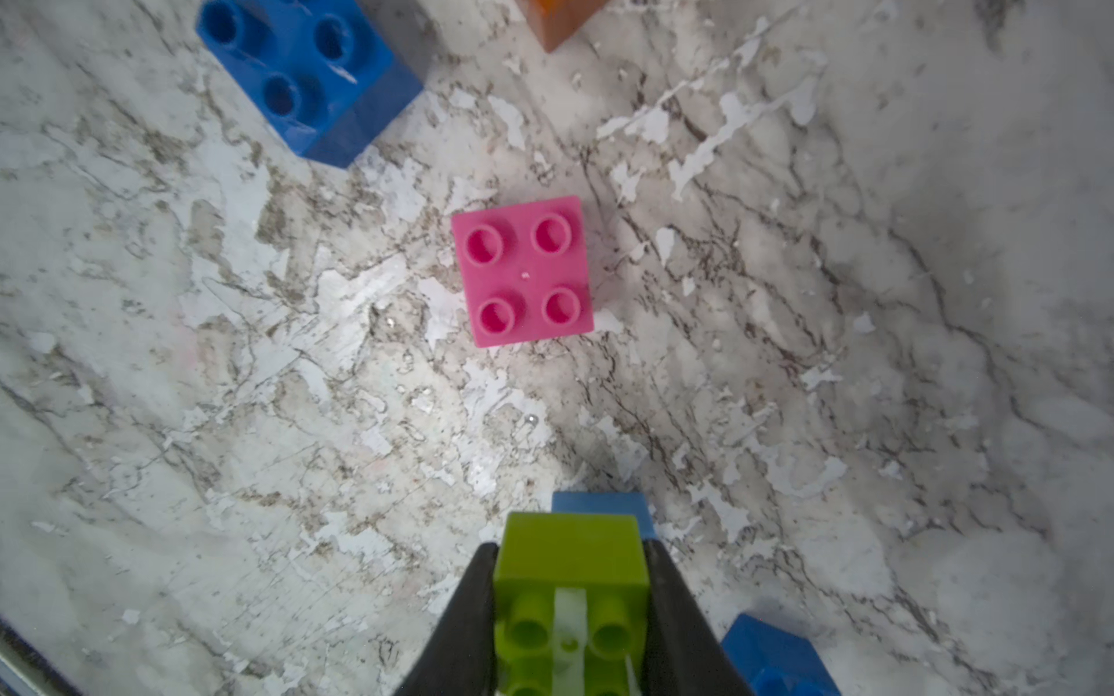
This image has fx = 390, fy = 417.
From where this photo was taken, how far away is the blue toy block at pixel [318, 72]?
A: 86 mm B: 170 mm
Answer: A
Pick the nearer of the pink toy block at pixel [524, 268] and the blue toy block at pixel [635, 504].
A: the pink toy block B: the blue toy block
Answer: A
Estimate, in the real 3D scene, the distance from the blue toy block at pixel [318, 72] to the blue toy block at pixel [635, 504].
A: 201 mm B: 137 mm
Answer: B
